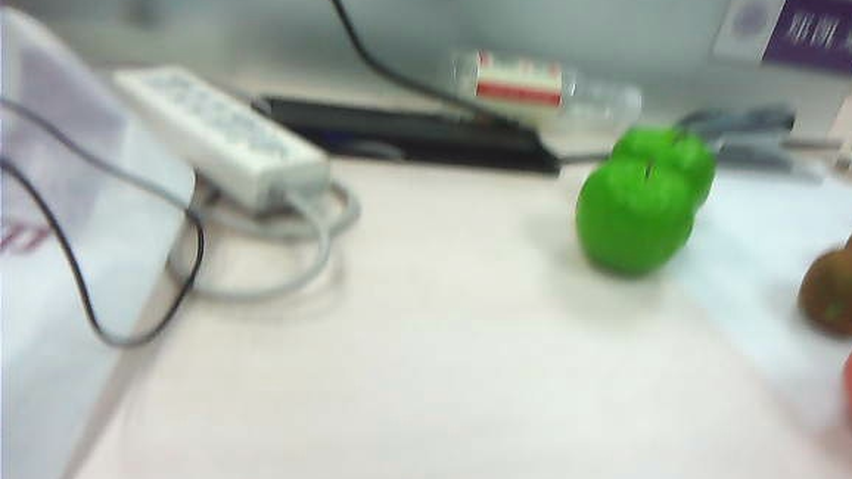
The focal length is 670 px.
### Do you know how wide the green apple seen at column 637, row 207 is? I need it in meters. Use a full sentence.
The green apple seen at column 637, row 207 has a width of 0.076 m.

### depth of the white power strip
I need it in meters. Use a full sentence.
From the lens, the white power strip is about 0.417 m away.

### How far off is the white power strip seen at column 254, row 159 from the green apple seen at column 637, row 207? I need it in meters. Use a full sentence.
The distance from the green apple seen at column 637, row 207 to the white power strip seen at column 254, row 159 is 0.242 m.

